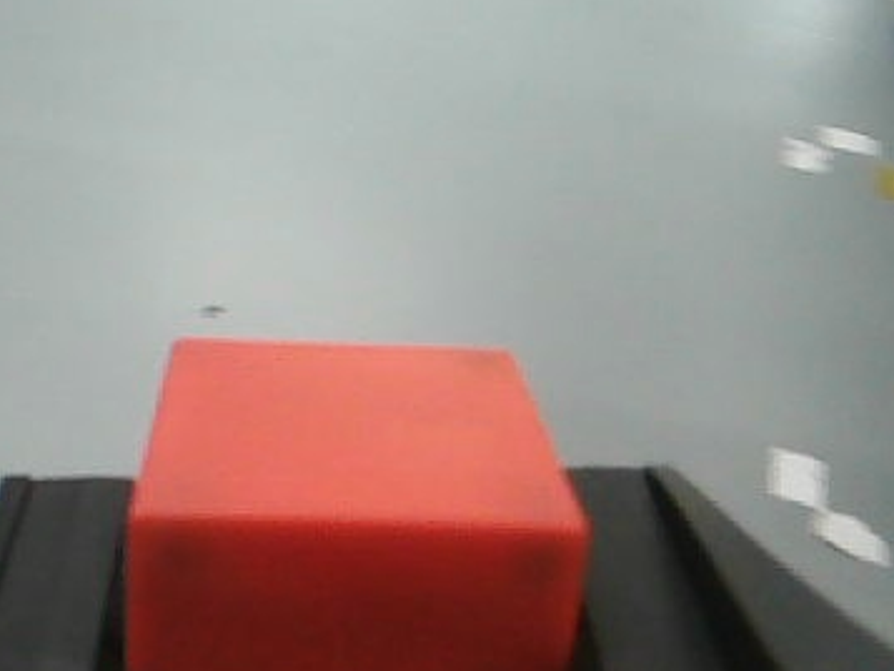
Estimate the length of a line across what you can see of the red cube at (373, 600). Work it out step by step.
Physical size ≈ 3.7 cm
Endpoints: (128, 600), (579, 600)
Size in the image = 579 - 128 = 451 px
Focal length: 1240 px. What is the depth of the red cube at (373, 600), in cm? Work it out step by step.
Depth = focal length * physical size / size in the image = 1240 * 3.7 / 451 = 10.2 cm
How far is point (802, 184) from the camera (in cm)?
169.6
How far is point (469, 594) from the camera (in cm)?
10.1
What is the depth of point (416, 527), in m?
0.099
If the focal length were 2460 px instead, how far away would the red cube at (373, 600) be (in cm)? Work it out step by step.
Depth = focal length * physical size / size in the image = 2460 * 3.7 / 451 = 20.2 cm
